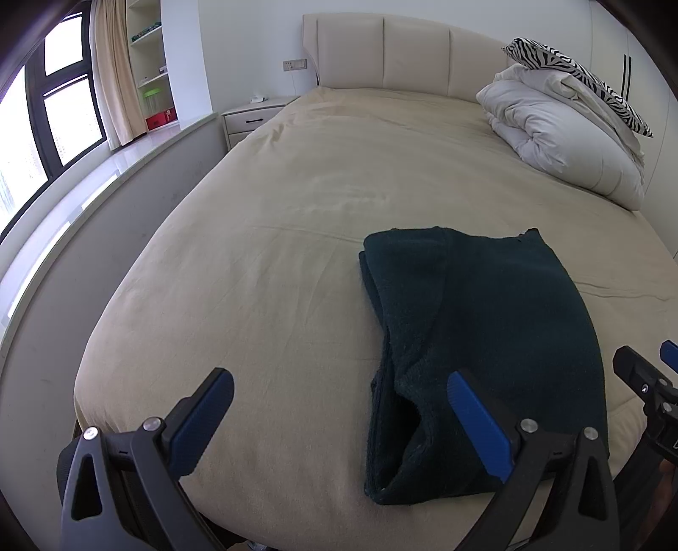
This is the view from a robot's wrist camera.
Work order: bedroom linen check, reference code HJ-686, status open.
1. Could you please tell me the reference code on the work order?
The reference code is HJ-686.
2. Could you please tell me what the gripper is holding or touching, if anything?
The gripper's jaws are open and do not appear to be holding anything, though one jaw overlaps the dark green fabric in view.
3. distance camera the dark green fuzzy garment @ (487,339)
Approx. 17 cm.
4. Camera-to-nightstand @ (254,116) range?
Approx. 134 cm.
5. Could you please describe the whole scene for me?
This is a bright bedroom with a large bed covered in a beige sheet, with a padded headboard and a nightstand at the far end. A dark green folded cloth lies near the camera, while white bedding and a zebra-striped pillow are piled at the upper right. A window with a dark frame, a curtain and some shelves are on the left, and dark gripper jaws with blue pads are in the foreground.
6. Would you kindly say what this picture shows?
The picture shows a bed with a dark green piece of fabric lying on it, seen from behind open gripper jaws with blue pads.
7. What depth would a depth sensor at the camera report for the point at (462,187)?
Approx. 38 cm.
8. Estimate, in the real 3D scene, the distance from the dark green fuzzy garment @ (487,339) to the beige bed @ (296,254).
Approx. 20 cm.
